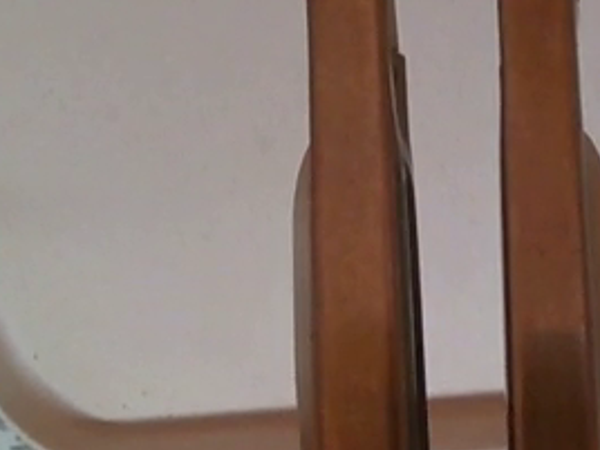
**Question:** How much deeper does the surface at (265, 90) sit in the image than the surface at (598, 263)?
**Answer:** 119 mm

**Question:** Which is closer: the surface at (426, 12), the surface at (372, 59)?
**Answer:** The surface at (372, 59)

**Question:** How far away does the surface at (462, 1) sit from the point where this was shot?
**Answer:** 159 mm

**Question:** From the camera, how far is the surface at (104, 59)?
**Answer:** 214 mm

